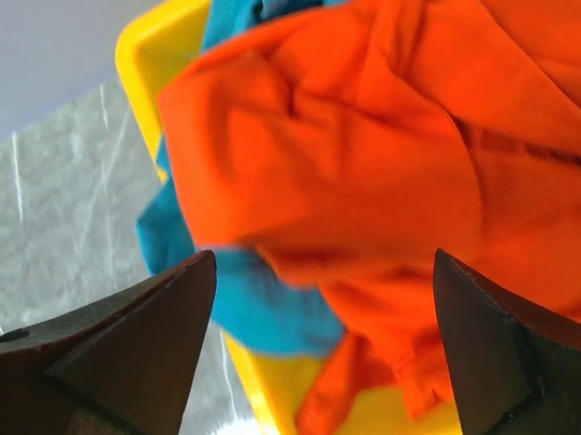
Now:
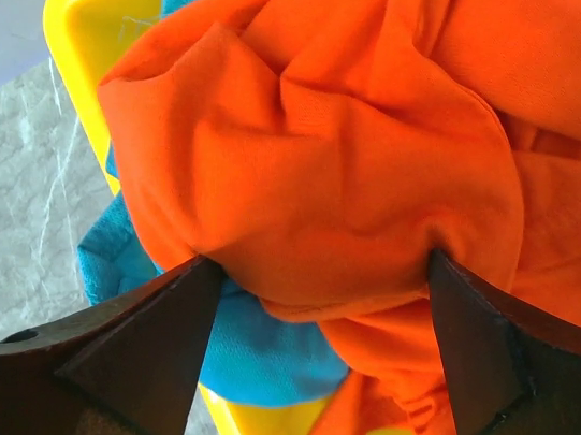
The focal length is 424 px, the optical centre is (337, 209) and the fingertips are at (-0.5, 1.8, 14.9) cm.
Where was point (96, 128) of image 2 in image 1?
[151, 130]
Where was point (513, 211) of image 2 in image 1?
[468, 189]
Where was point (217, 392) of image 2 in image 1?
[242, 339]
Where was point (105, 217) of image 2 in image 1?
[156, 201]
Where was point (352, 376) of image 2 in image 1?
[348, 337]
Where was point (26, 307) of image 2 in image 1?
[65, 296]
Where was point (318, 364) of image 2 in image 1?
[319, 322]
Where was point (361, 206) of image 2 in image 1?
[355, 184]
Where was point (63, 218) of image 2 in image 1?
[104, 216]
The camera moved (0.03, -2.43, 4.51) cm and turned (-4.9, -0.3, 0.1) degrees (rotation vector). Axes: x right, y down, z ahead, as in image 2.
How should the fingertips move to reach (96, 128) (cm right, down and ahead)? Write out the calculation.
Same point in image 1: (151, 130)
Lens distortion: small
With the camera's turn undone = (151, 130) rotated by (4.9, 0.3, -0.1) degrees = (150, 92)
Parallax in x = 150 - 96 = 54 px
Pixels from centre = 150 - 337 = -187 px
Depth = (focal length × move right - pixels from centre × move ahead) / parallax = (424 × 0.03 - (-187) × 4.51) / 54 = (12.72 - (-843.37)) / 54 = 856.09 / 54 = 15.9 cm
Right of the camera = (x - centre x) × depth / focal length = (96 - 337) × 15.9 / 424 = -9.0 cm
Down from the camera = (y - centre y) × depth / focal length = (128 - 209) × 15.9 / 424 = -3.0 cm
From the fingertips = (right, down, depth) - fingertips = (-9.0, -3.0, 15.9) - (-0.5, 1.8, 14.9) = (-8.5, -4.8, 1.0) cm
Between the fingers? no
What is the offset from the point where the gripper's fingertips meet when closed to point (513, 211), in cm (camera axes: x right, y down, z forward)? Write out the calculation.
Same point in image 1: (468, 189)
Lens distortion: small
With the camera's turn undone = (468, 189) rotated by (4.9, 0.3, -0.1) degrees = (471, 152)
Parallax in y = 152 - 211 = -59 px
Pixels from centre = 152 - 209 = -57 px
Depth = (focal length × move down - pixels from centre × move ahead) / parallax = (424 × (-2.43) - (-57) × 4.51) / (-59) = (-1030.32 - (-257.07)) / (-59) = -773.25 / (-59) = 13.1 cm
Right of the camera = (x - centre x) × depth / focal length = (513 - 337) × 13.1 / 424 = 5.4 cm
Down from the camera = (y - centre y) × depth / focal length = (211 - 209) × 13.1 / 424 = 0.1 cm
From the fingertips = (right, down, depth) - fingertips = (5.4, 0.1, 13.1) - (-0.5, 1.8, 14.9) = (5.9, -1.7, -1.8) cm
Between the fingers? no
